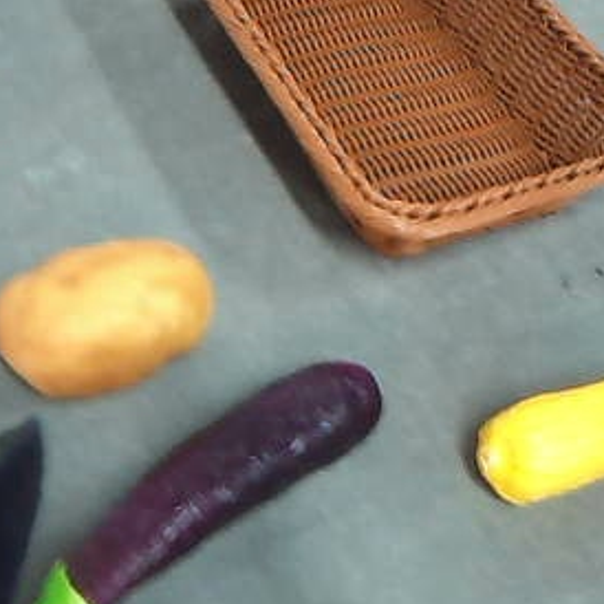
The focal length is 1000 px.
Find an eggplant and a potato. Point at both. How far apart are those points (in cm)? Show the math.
Eggplant: at (318, 411), depth ≈ 40.8 cm
Potato: at (93, 320), depth ≈ 39.8 cm
Offset across the image ≈ 9.6 cm
Depth offset = 40.8 - 39.8 = 1.0 cm
Distance = √(offset across the image² + depth offset²) = √(9.6² + 1.0²) = 9.7 cm
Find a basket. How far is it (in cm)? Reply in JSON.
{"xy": [446, 102], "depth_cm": 60.8}
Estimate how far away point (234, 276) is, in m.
0.493
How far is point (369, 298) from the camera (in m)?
0.501
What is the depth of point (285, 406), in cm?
40.5
